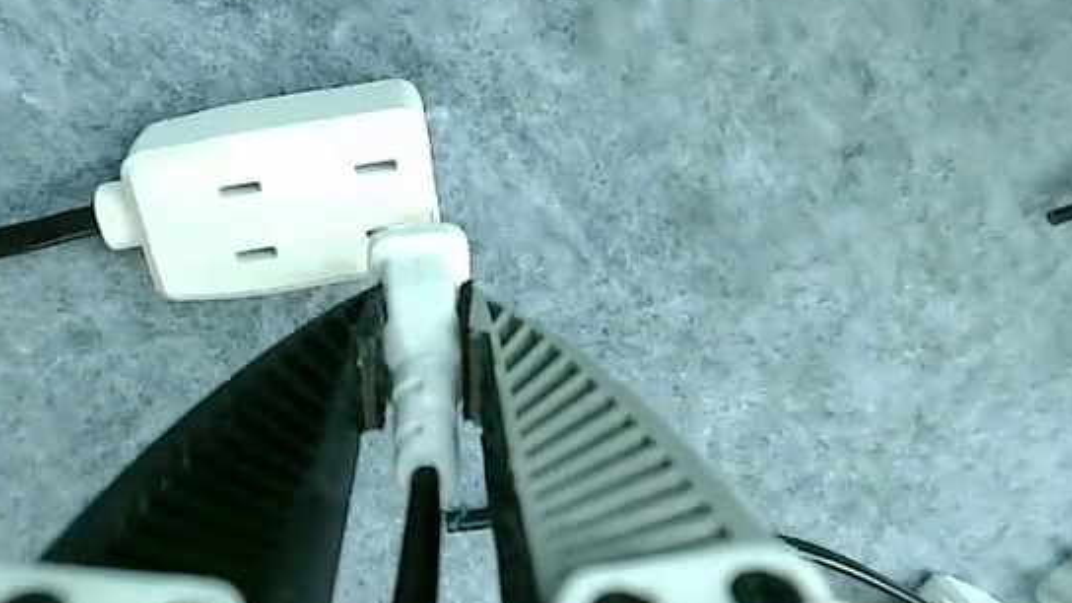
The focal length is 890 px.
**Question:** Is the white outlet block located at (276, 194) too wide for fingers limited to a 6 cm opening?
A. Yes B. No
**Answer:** B. No

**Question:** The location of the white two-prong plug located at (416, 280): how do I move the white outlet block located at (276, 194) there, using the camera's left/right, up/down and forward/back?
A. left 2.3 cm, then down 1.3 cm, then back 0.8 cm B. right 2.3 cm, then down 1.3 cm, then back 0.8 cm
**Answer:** B. right 2.3 cm, then down 1.3 cm, then back 0.8 cm

